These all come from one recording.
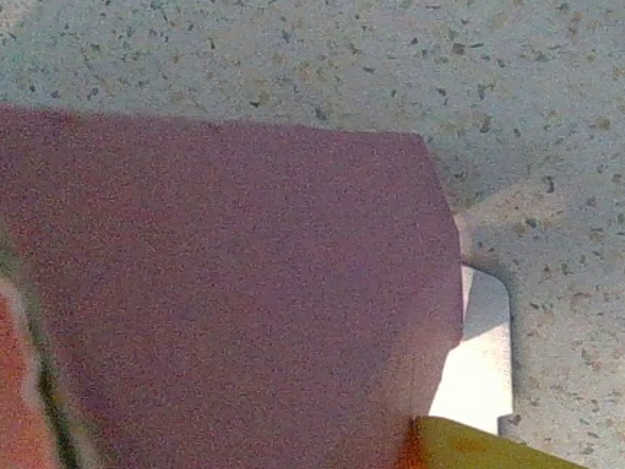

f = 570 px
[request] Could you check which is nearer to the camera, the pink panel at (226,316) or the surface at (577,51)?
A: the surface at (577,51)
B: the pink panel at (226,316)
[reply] B
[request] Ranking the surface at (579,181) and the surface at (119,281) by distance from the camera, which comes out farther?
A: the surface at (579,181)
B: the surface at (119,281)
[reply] A
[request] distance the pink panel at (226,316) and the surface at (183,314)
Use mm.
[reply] 6 mm
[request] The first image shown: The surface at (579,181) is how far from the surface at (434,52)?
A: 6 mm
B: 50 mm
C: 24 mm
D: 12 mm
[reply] B
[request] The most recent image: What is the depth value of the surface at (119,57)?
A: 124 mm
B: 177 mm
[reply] B
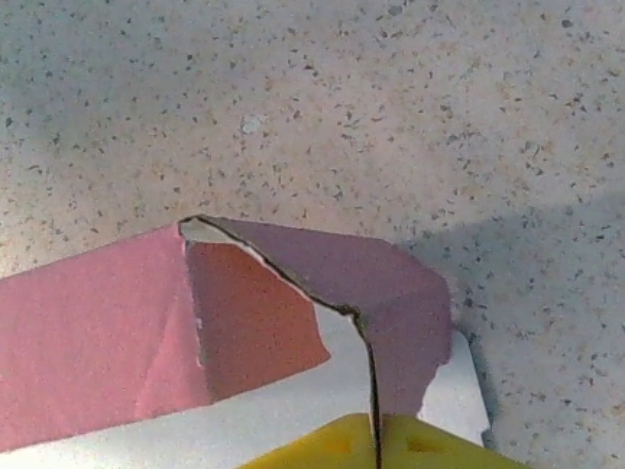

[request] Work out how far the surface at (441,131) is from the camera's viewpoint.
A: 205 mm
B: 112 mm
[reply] A
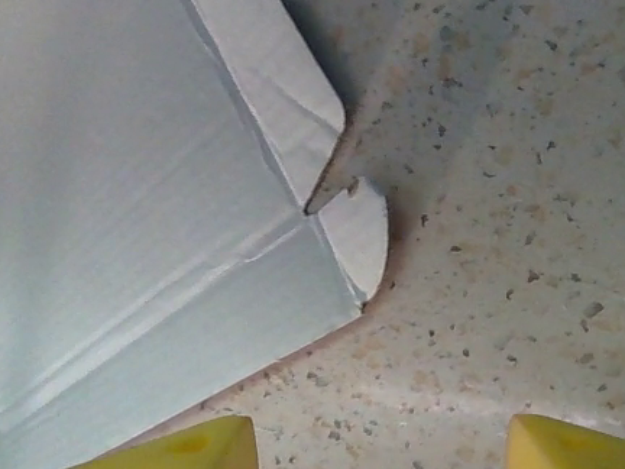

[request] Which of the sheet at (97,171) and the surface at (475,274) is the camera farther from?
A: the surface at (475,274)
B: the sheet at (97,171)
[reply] B
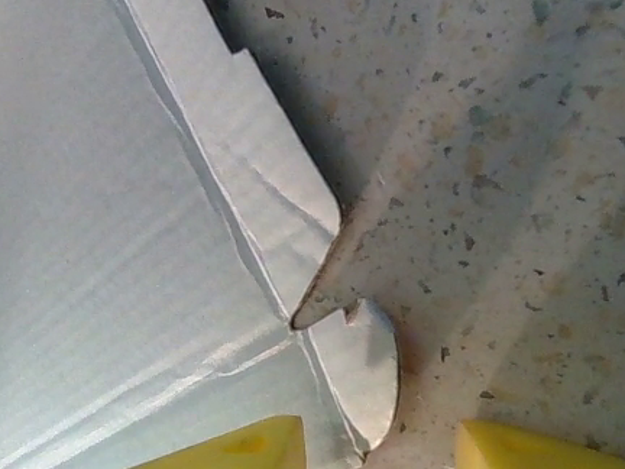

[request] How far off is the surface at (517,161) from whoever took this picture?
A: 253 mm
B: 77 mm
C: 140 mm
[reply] B
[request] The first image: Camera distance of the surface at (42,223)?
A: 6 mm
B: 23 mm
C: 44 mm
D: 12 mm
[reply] C
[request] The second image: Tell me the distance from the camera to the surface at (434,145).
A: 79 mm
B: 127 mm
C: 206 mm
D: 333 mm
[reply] C
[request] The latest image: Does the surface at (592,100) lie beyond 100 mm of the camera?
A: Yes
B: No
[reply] B
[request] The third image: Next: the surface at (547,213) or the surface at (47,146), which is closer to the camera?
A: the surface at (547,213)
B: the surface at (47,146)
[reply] A
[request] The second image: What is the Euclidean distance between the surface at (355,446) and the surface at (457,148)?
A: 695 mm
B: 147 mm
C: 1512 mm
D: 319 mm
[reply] B
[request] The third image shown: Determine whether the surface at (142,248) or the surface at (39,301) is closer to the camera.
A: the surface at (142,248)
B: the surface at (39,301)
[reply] A
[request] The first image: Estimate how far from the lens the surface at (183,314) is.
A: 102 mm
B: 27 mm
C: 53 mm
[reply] C
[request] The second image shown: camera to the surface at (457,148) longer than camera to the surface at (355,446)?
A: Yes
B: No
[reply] A
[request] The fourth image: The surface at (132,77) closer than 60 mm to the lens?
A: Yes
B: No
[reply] B
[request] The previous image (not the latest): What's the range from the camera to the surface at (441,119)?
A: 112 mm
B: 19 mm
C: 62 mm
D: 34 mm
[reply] A
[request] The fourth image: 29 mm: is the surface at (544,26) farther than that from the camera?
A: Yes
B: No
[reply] A
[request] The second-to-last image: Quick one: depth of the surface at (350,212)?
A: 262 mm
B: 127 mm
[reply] B
